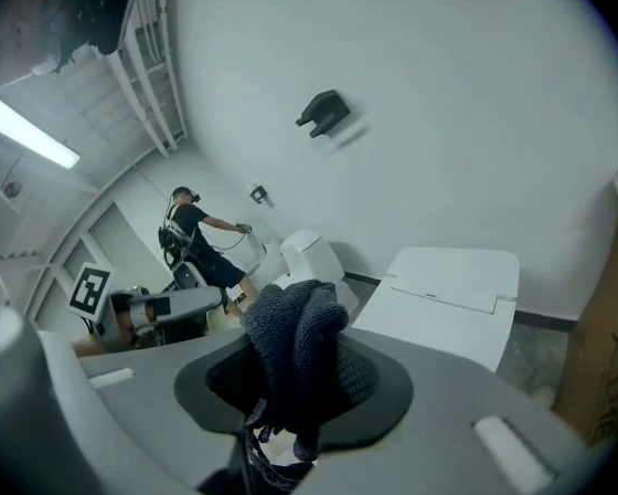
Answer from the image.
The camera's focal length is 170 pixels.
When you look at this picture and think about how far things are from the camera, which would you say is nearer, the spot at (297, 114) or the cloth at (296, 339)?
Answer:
the cloth at (296, 339)
